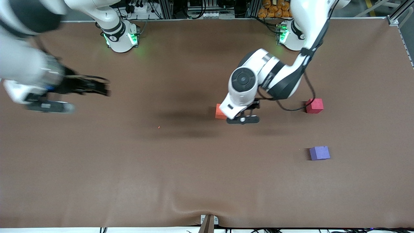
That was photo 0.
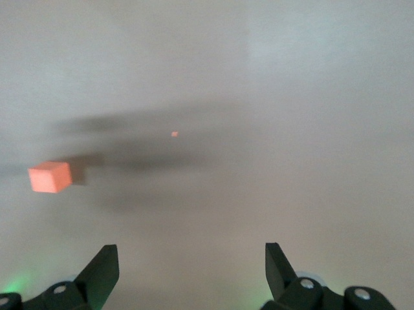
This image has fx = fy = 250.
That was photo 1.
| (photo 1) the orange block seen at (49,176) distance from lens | 59.2 cm. |
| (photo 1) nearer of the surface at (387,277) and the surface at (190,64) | The surface at (190,64). |
